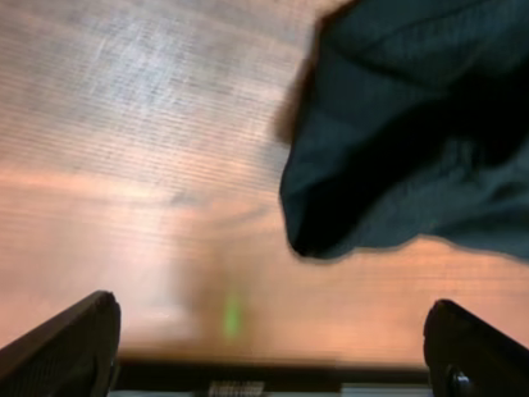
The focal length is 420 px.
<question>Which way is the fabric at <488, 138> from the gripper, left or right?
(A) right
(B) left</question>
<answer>A</answer>
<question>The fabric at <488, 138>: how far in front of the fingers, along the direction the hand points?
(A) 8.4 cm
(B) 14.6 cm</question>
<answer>A</answer>
